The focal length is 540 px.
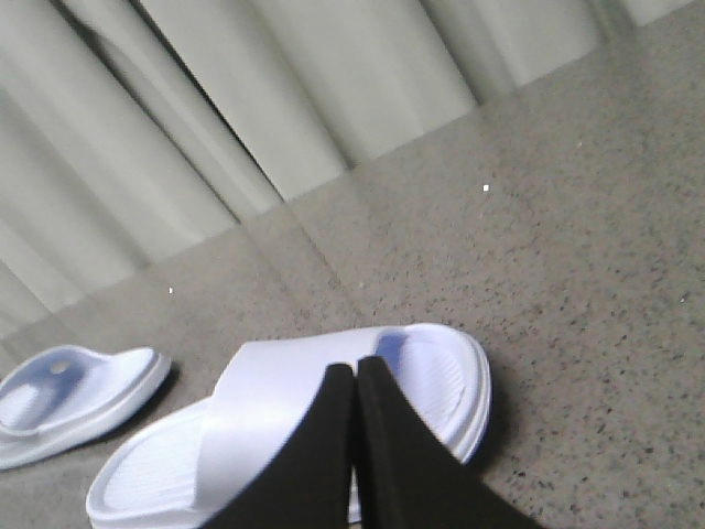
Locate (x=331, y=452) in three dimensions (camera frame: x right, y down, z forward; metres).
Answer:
(-0.004, 0.029, 0.078)

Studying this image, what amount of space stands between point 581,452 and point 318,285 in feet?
0.87

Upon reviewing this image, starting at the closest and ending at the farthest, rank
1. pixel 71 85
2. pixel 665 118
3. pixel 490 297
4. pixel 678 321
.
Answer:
pixel 678 321 → pixel 490 297 → pixel 665 118 → pixel 71 85

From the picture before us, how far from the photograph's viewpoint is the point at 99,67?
641 millimetres

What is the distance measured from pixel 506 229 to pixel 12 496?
424 millimetres

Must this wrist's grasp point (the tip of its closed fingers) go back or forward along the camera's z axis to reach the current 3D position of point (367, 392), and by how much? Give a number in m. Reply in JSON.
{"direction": "back", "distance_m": 0.021}

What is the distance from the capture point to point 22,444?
44.3cm

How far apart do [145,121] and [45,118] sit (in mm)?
133

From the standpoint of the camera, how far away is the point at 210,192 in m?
0.71

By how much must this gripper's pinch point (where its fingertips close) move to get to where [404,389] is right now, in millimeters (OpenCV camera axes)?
(23, 35, 146)

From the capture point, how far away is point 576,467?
0.662 feet

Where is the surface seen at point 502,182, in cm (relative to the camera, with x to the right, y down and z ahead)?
(11.3, -5.5, 41.9)

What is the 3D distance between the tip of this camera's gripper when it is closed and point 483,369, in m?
0.12

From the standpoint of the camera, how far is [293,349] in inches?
10.89

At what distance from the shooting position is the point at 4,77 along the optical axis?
655 millimetres

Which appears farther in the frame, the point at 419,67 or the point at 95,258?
the point at 95,258

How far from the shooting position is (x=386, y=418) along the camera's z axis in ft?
0.29

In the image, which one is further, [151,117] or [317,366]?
[151,117]

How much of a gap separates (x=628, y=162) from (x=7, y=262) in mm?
835

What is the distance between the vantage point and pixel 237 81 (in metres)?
0.62

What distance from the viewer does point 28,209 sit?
29.57 inches

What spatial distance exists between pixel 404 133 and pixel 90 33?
37.9cm

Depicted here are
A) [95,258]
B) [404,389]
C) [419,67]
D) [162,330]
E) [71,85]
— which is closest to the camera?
[404,389]

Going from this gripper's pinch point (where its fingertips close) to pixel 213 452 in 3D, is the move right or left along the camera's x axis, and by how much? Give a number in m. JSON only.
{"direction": "left", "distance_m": 0.064}

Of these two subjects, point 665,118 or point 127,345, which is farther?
point 127,345

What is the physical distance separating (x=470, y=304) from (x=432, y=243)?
3.66 inches

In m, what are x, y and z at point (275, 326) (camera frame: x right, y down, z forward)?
(-0.063, 0.058, 0.422)
